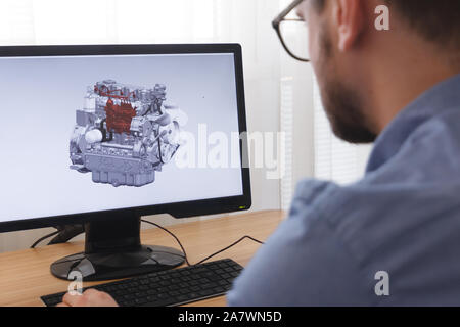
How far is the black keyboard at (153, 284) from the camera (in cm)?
92.0
